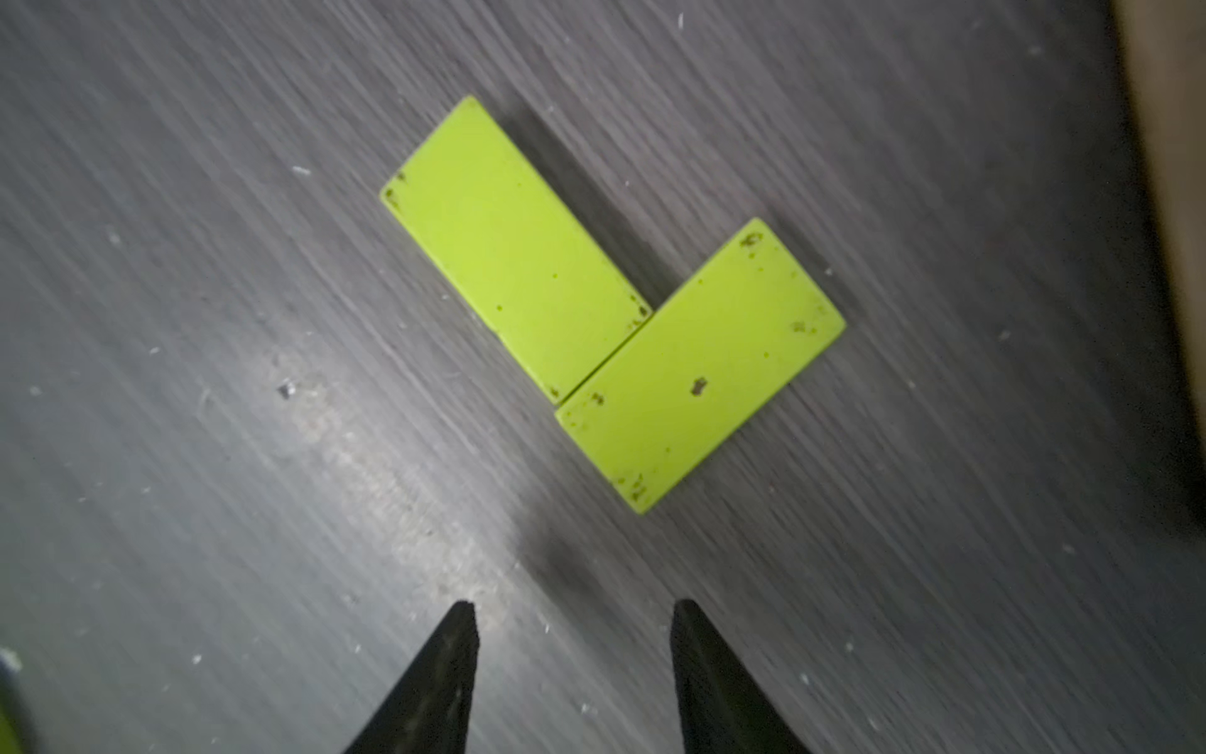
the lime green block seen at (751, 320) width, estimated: 29 mm
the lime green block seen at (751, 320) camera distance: 91 mm
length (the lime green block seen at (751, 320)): 59 mm
